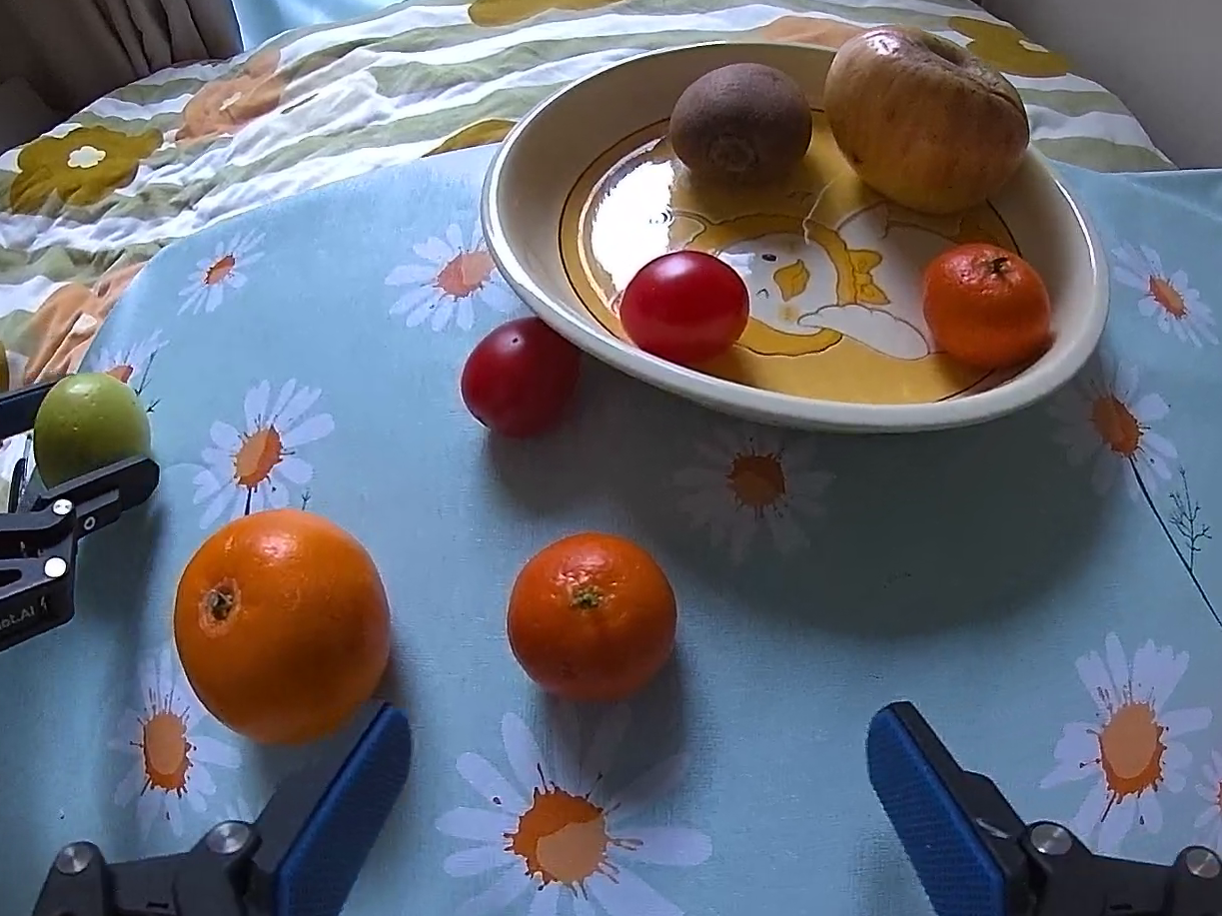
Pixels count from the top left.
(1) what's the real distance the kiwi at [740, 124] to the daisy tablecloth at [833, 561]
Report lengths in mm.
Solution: 142 millimetres
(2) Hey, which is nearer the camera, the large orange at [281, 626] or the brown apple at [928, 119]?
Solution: the large orange
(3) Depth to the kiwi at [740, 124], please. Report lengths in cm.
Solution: 16.3 centimetres
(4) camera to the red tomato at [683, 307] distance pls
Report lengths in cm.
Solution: 14.3 centimetres
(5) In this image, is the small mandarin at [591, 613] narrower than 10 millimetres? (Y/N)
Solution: N
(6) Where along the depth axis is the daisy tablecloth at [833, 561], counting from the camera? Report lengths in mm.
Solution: 148 millimetres
